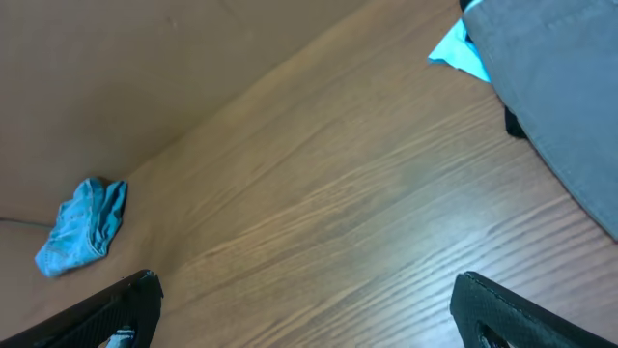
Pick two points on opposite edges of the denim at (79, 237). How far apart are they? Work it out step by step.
Actual span ≈ 23.3 cm
Edge pixels: (62, 273), (104, 187)
Span in pixels = √((104 - 62)² + (273 - 187)²) = 96 px
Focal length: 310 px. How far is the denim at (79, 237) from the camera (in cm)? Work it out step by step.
Depth = focal length × actual span / span in pixels = 310 × 23.3 / 96 = 75.2 cm
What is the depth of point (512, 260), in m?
0.330
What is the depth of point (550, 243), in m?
0.319
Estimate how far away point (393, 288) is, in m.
0.381
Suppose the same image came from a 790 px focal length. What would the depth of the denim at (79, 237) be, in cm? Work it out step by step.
Depth = focal length × actual span / span in pixels = 790 × 23.3 / 96 = 191.7 cm
